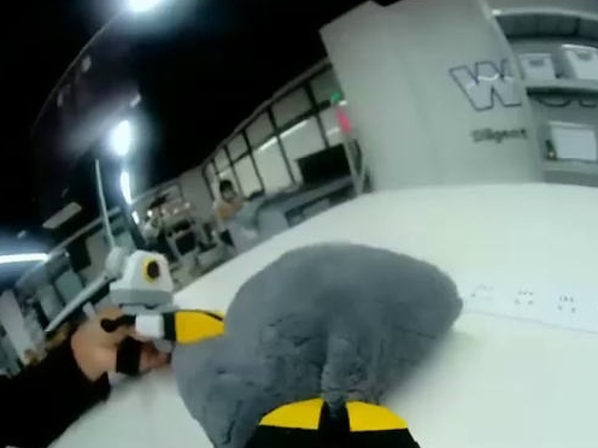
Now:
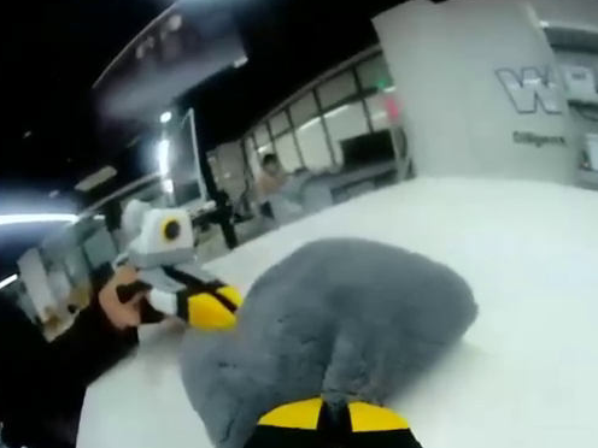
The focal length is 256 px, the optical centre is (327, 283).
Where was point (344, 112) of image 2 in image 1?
[299, 130]
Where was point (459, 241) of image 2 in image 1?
hidden
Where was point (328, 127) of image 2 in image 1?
[285, 146]
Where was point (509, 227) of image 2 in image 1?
[455, 259]
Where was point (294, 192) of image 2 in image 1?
[249, 218]
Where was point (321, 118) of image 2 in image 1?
[277, 138]
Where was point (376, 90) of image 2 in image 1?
[329, 105]
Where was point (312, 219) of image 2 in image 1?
[239, 262]
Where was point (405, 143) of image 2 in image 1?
[360, 157]
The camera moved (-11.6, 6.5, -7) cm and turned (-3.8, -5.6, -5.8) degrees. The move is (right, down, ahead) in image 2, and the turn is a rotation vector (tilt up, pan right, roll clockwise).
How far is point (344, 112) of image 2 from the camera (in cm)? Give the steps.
In image 1: (299, 130)
Lens distortion: too large to triangulate
Estimated depth ≈ 348.9 cm
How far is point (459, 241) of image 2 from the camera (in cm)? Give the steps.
In image 1: hidden, so can't triangulate
Estimated depth ≈ 34.8 cm
